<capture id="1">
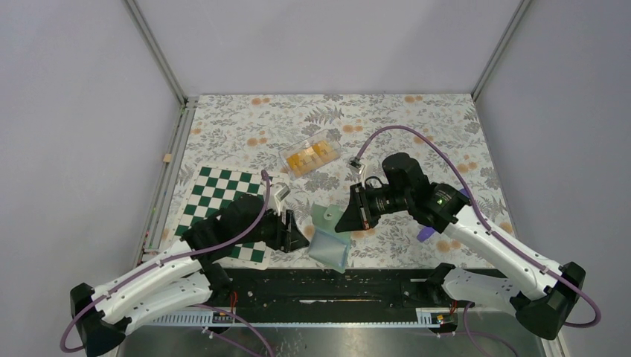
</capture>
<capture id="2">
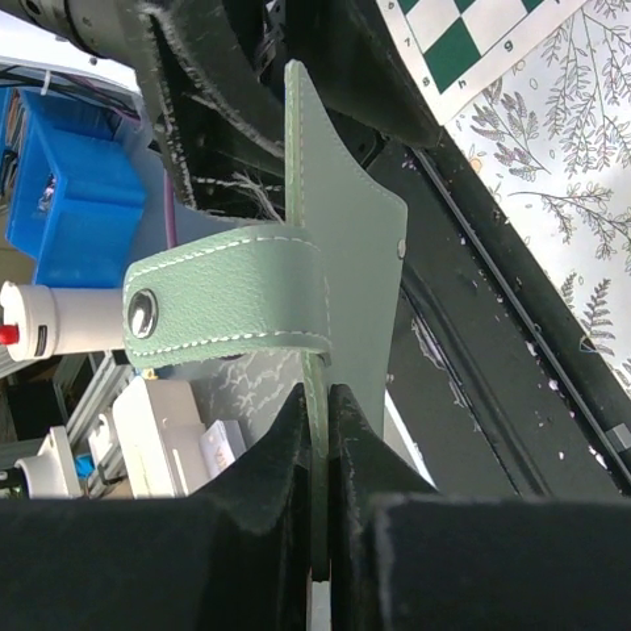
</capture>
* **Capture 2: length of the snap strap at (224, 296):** 37mm
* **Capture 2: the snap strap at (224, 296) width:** 22mm
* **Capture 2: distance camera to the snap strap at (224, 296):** 98mm
